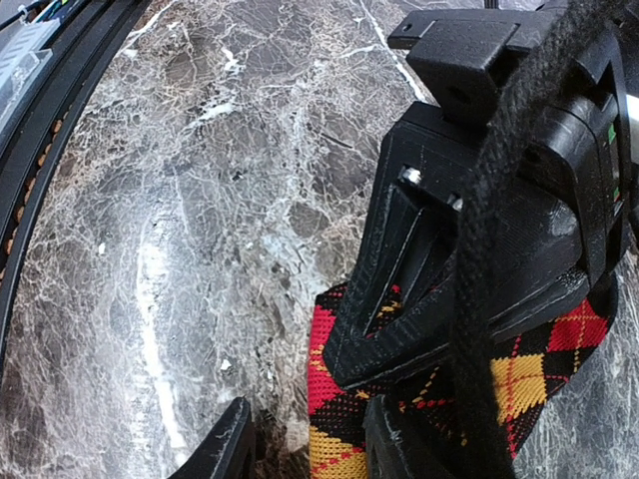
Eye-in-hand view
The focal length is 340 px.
* **real distance the point at 69,52 to the point at 211,340:** 23.3 cm
* **real distance the point at 326,329 to the point at 222,311:** 3.9 cm
* **real distance the point at 585,407 to the point at 282,87:** 23.9 cm
